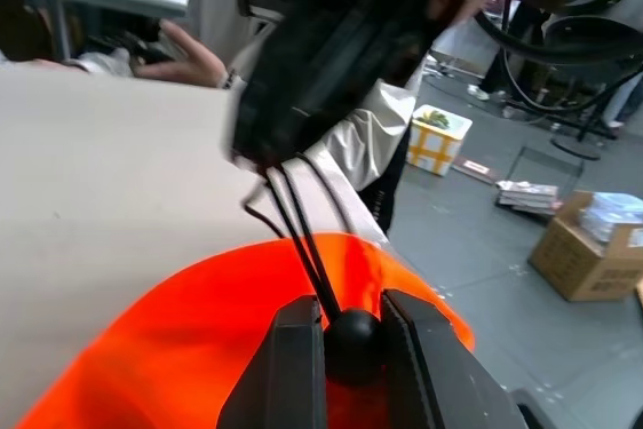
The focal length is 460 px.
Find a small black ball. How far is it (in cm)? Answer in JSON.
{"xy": [351, 339], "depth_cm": 9.2}
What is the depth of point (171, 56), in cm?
68.4
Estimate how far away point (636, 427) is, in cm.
44.9
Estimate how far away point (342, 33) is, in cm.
11.9
